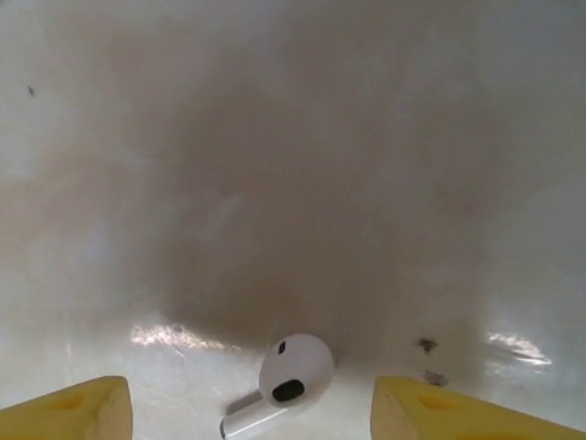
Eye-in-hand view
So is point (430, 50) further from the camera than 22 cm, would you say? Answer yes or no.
No

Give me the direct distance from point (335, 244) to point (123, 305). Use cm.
I'd say 4.9 cm.

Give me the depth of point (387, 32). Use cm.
The depth is 9.2 cm.

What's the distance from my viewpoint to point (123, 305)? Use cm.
About 11.3 cm.

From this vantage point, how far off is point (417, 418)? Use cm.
Its depth is about 7.5 cm.

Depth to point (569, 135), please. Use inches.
3.7 in.

